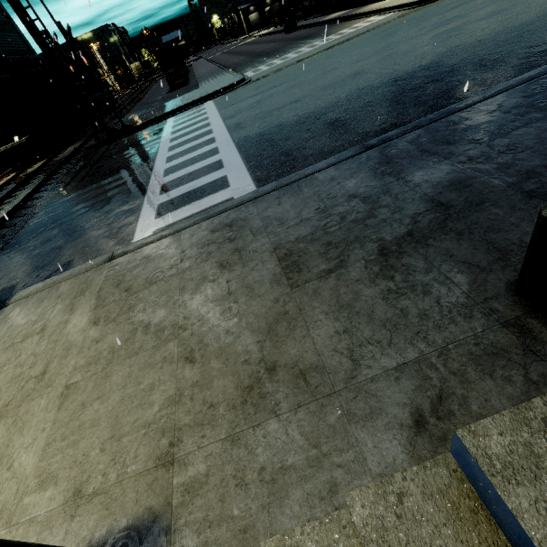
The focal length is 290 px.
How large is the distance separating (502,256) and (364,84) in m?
8.79

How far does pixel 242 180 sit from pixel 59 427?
548 cm

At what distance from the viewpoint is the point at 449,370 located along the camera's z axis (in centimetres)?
206

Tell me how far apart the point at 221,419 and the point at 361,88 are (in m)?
9.97

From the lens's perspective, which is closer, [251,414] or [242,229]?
[251,414]

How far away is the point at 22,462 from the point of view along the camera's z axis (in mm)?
2705

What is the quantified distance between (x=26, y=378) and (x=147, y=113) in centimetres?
2164

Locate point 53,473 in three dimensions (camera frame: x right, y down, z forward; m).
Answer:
(-1.91, 1.74, 2.52)

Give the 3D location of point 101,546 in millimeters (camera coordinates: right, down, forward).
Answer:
(-1187, 1888, 1985)

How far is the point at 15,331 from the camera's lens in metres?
4.50

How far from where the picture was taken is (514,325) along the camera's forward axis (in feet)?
7.03

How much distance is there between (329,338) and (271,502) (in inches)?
50.3

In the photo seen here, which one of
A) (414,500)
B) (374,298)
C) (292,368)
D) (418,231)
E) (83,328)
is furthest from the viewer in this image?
(83,328)

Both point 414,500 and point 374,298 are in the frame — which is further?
point 374,298

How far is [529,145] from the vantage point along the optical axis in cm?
368

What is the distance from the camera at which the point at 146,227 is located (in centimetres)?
648

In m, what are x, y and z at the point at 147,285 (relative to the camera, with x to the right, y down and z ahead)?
(-1.83, 0.18, 4.22)

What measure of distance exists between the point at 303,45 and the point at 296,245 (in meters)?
25.0

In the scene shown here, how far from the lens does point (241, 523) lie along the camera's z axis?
1.82 metres

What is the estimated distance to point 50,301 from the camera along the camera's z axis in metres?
4.84

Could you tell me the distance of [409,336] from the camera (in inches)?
92.7

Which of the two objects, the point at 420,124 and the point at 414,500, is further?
the point at 420,124

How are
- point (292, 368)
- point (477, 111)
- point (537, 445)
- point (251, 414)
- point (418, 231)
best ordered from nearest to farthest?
point (537, 445) → point (251, 414) → point (292, 368) → point (418, 231) → point (477, 111)
